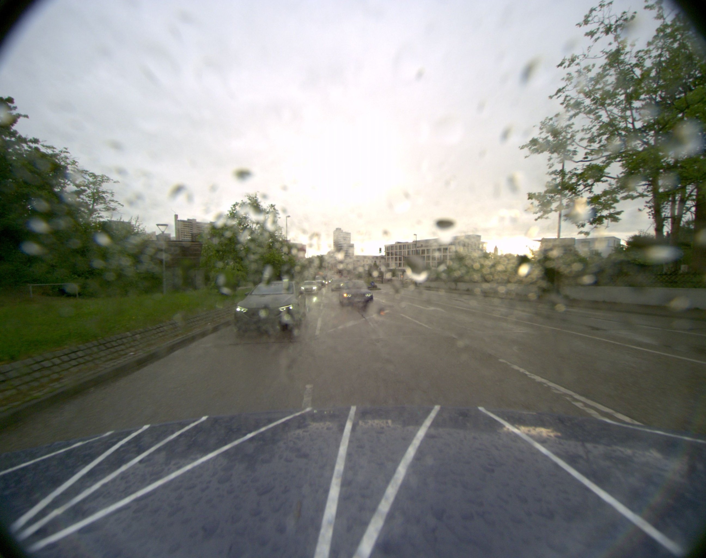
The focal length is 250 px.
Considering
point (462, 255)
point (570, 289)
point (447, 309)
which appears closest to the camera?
point (447, 309)

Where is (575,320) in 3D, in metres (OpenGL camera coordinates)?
(8.14, -1.43, -9.12)

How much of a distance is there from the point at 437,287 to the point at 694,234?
76.9ft

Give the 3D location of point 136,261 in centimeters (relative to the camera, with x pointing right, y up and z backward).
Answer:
(-1831, 172, -2087)

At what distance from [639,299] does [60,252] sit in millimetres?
32232

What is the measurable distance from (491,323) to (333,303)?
385 inches

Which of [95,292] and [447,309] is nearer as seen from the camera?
[447,309]

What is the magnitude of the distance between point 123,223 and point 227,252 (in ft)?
42.8

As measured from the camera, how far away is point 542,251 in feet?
53.8

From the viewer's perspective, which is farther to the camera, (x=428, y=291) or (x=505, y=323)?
(x=428, y=291)

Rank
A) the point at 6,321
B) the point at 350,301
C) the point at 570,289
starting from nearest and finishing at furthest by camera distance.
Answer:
the point at 6,321, the point at 350,301, the point at 570,289

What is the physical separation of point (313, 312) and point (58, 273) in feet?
53.1

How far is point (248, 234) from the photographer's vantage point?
39.9m

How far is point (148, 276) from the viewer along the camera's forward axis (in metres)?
21.4

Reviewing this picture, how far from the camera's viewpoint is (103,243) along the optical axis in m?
18.5

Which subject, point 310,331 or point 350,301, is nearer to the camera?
point 310,331

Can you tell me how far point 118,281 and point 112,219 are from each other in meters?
10.5

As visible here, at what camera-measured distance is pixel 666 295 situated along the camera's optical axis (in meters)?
11.4

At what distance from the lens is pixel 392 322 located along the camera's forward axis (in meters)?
8.94

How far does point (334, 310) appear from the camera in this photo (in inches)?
505

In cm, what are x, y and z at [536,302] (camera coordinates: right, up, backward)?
(1155, -131, -1575)

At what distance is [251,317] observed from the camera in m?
7.11

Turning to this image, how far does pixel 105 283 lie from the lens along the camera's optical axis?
54.4ft
